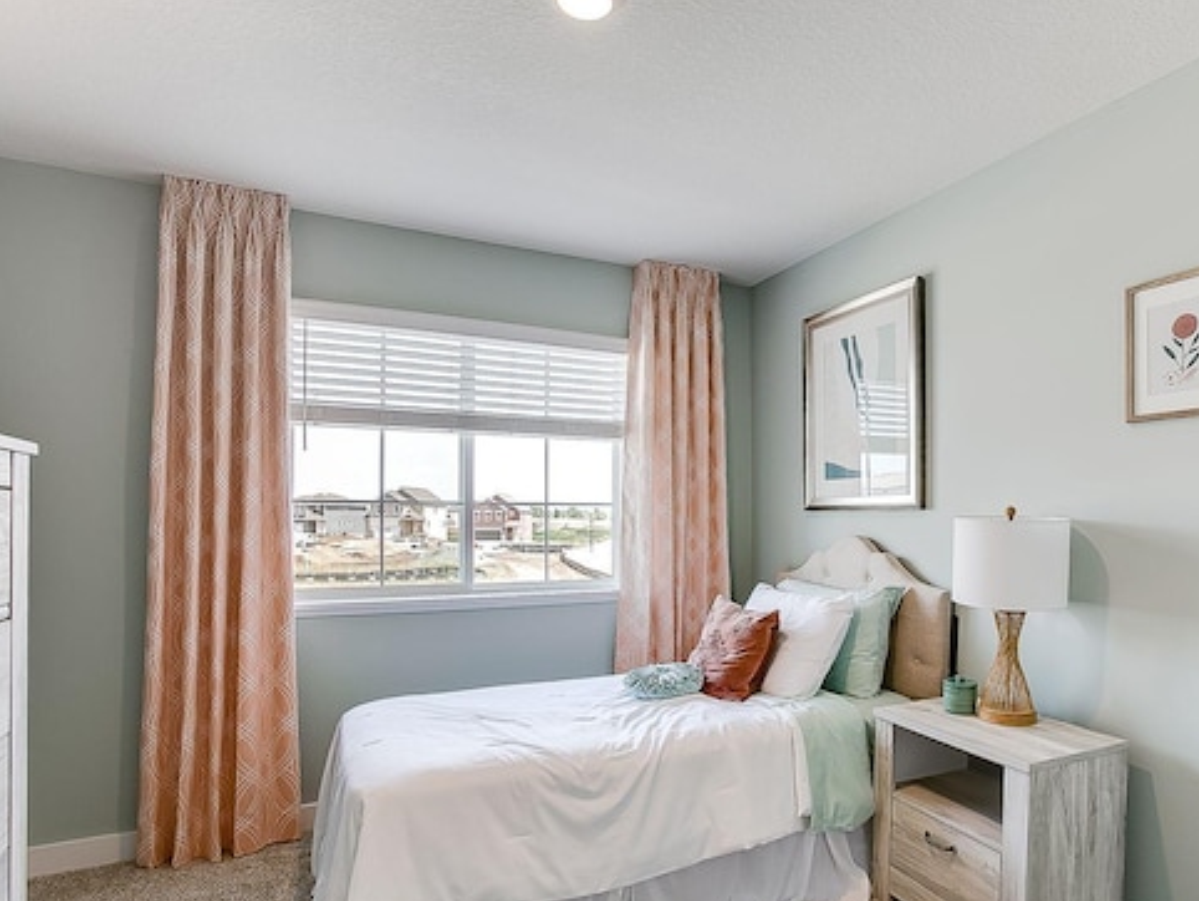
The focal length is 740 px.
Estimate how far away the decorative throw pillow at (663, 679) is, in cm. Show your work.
Opposite edges: (623, 685), (703, 677)
Real size ≈ 30.3 cm
Size in the image = sqrt((703 - 623)^2 + (685 - 677)^2) = 80 px
Depth = focal length * real size / size in the image = 740 * 30.3 / 80 = 280.3 cm
